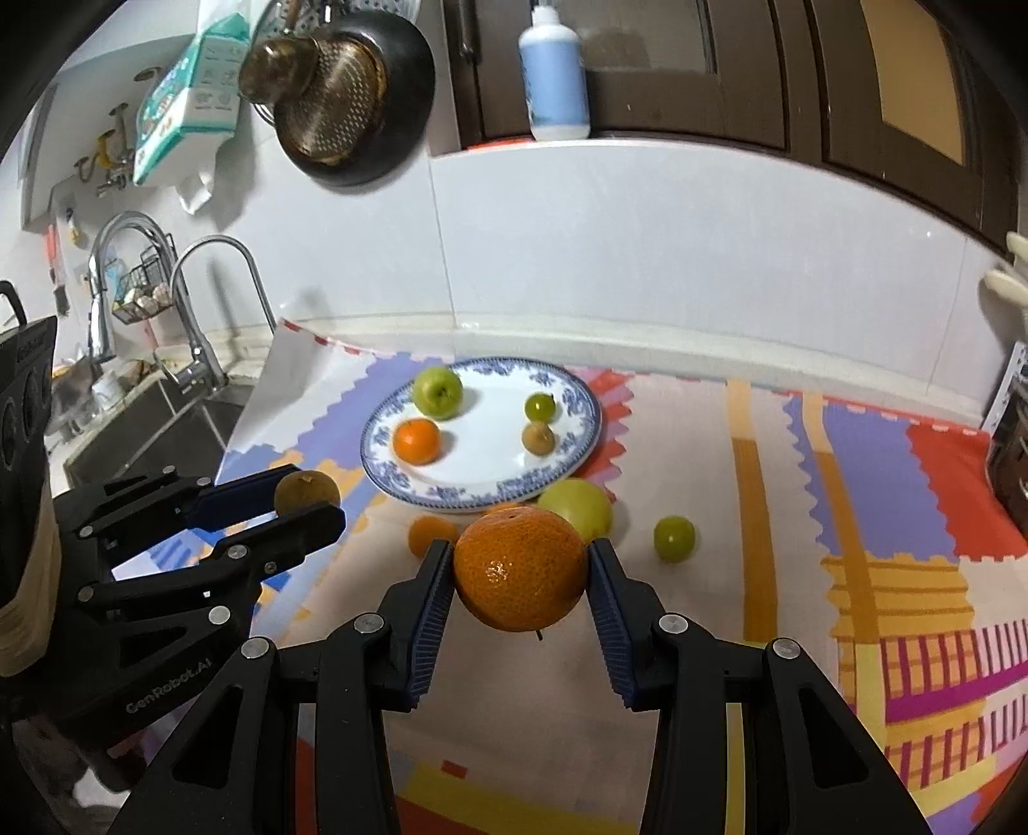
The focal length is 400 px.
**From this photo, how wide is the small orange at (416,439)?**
0.040 meters

